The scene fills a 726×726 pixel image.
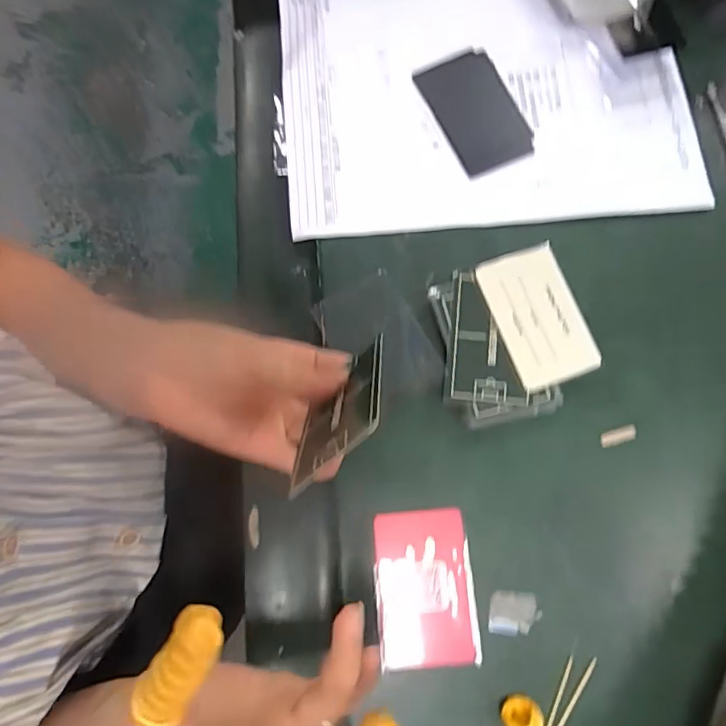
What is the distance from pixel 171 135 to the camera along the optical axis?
1223 mm

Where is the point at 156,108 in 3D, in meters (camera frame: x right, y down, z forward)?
(-0.484, -0.594, 1.233)

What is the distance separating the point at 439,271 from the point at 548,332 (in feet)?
0.27

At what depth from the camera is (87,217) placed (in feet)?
3.96

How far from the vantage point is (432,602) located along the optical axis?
0.32 m

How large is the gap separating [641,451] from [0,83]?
1.57 metres

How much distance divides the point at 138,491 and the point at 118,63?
1.34 metres

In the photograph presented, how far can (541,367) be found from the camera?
32.8 cm

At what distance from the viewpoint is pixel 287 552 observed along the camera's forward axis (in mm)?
337

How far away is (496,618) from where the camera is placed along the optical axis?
31.5cm

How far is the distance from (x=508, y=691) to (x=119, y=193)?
1.25 metres

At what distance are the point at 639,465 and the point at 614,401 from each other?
1.66 inches

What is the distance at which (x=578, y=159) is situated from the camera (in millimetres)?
375

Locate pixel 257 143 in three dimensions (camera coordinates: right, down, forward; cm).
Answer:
(-7.8, -16.2, 38.9)

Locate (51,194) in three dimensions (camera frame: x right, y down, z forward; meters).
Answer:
(-0.721, -0.390, 1.220)

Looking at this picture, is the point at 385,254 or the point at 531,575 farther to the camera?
the point at 385,254

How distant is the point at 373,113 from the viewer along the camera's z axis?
1.245 ft

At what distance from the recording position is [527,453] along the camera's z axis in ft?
1.10

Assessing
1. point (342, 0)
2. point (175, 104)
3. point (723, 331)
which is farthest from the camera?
point (175, 104)

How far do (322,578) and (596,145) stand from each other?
0.35 meters

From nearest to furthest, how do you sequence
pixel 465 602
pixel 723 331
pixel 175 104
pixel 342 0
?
pixel 465 602 < pixel 723 331 < pixel 342 0 < pixel 175 104

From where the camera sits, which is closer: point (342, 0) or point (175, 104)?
point (342, 0)

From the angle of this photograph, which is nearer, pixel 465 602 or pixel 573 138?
pixel 465 602
